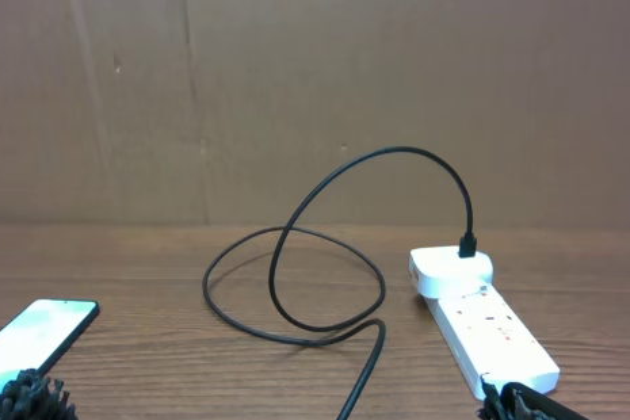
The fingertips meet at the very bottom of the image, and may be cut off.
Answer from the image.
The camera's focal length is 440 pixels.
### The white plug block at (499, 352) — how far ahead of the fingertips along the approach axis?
Approx. 20.0 cm

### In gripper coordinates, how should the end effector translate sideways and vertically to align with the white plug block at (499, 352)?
16.5 cm right, then 14.6 cm down

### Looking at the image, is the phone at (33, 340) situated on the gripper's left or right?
Left

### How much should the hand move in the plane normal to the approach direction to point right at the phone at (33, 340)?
22.9 cm left, then 17.5 cm down

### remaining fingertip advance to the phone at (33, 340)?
Approx. 25.0 cm

